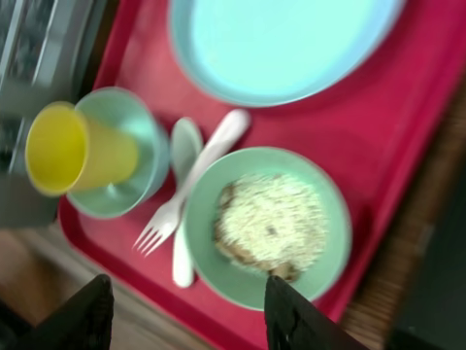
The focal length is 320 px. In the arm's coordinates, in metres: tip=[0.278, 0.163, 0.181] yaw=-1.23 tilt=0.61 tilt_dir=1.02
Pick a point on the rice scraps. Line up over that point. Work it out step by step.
Rice scraps: pixel (275, 224)
Spot straight below the gripper: (275, 224)
Offset right in the picture ≈ 0.000 m
Offset up in the picture ≈ 0.000 m
Picture right, in the arm's axes = (cos(yaw), sin(yaw)) = (cos(-1.23), sin(-1.23)) = (0.334, -0.942)
Picture up, in the arm's axes = (-sin(yaw), cos(yaw)) = (0.942, 0.334)
Move = offset right × picture right + offset up × picture up = 0.000 × (0.334, -0.942) + 0.000 × (0.942, 0.334) = (0.000, 0.000) m
New position = tip + move = (0.278, 0.163) + (0.000, 0.000) = (0.278, 0.163) m
Distance to move = √(0.000² + 0.000²) = 0.000 m
Lined up before moving (within 0.02 m)? 0.000 < 0.02, so yes
